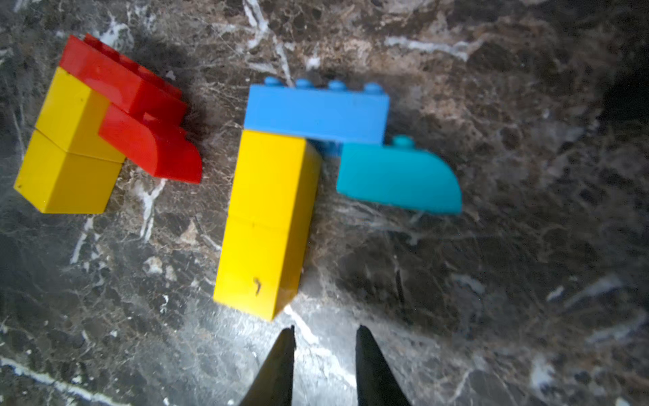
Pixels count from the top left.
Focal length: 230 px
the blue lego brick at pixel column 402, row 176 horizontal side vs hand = right
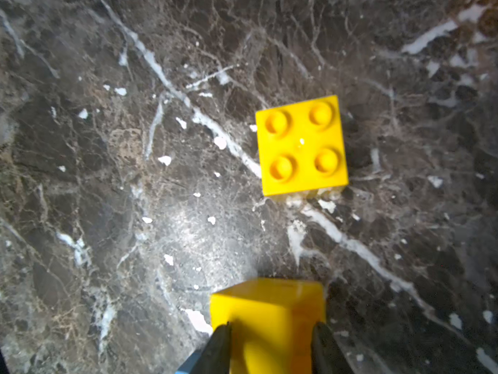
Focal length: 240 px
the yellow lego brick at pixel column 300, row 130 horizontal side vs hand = right
